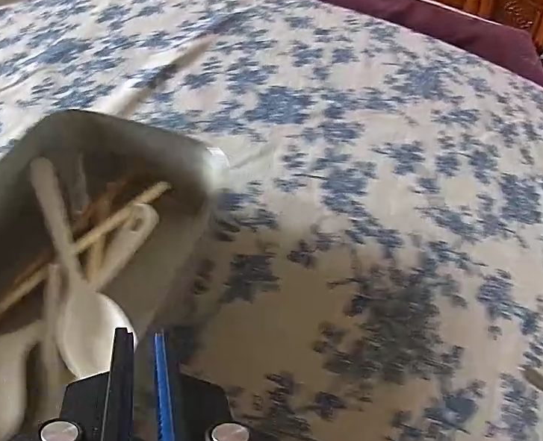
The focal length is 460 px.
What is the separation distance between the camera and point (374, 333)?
25.6 centimetres

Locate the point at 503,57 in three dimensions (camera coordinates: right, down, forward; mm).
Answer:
(528, -341, 870)

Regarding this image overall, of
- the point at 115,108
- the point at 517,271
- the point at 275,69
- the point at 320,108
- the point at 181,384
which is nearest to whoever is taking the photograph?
the point at 181,384

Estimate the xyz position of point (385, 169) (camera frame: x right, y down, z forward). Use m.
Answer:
(0.092, -0.039, 0.355)

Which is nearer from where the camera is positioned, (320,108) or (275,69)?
(320,108)

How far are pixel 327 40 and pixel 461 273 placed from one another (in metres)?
0.314

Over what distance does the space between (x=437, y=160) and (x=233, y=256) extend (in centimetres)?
20.9

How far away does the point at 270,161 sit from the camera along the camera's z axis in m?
0.336

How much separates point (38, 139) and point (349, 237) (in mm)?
206

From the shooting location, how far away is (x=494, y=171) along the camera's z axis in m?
0.385

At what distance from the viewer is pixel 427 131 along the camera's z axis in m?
0.405

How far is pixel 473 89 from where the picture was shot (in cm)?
48.9

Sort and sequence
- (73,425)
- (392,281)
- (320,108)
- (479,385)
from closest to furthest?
1. (73,425)
2. (479,385)
3. (392,281)
4. (320,108)

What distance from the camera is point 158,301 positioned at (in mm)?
234

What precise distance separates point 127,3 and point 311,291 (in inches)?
17.16

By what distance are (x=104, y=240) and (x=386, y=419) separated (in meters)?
0.186

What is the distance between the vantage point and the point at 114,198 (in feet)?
0.879

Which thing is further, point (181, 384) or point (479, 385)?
point (479, 385)

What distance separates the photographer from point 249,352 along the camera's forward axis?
0.234 meters

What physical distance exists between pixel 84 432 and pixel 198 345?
0.166m

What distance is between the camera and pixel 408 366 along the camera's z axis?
0.246 meters

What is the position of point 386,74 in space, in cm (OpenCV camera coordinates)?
(12.9, -15.1, 46.5)

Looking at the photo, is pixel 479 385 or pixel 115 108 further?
pixel 115 108
